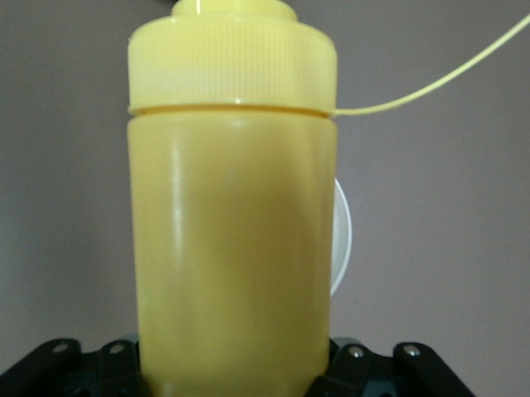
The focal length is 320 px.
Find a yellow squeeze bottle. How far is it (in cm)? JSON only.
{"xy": [233, 132], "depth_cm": 7.1}
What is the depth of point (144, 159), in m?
0.078
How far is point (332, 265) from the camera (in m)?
0.311
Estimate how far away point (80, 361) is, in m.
0.103
